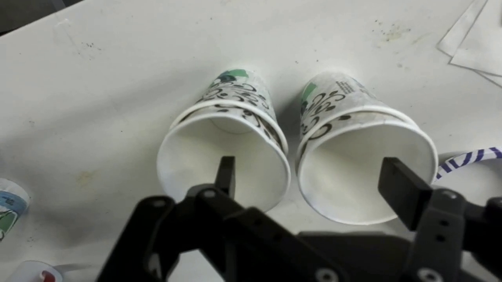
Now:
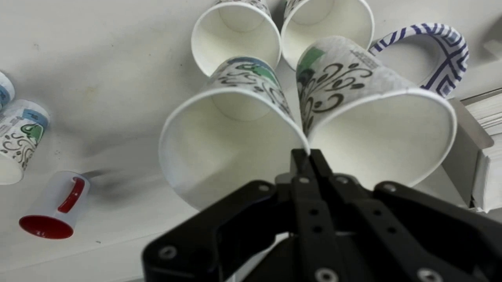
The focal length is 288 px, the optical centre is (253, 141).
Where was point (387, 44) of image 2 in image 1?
[459, 165]
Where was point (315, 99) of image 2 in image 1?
moved
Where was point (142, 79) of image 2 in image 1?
[149, 169]
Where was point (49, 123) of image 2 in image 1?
[27, 207]
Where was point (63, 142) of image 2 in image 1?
[40, 229]
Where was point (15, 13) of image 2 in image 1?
[15, 86]
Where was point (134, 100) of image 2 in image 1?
[135, 191]
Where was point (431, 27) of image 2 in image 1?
out of view
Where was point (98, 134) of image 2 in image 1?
[85, 224]
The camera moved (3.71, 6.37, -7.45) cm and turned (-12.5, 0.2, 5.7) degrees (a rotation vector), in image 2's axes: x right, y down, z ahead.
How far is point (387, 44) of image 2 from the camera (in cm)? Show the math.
Match in image 1: (459, 165)
Lens distortion: small
Corrected for the turn = (459, 165) rotated by (12.5, -0.2, -5.7) degrees = (458, 81)
Parallax in x = 458 − 387 = 71 px
Pixels from centre = 458 − 253 = 205 px
Depth = (focal length × move right − pixels from centre × move ahead) / parallax = (288 × 3.71 − 205 × (-7.45)) / 71 = (1068.48 − (-1527.25)) / 71 = 2595.73 / 71 = 36.6 cm
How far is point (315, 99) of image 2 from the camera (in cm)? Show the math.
Match in image 1: it moved, so can't triangulate
Depth ≈ 18.5 cm
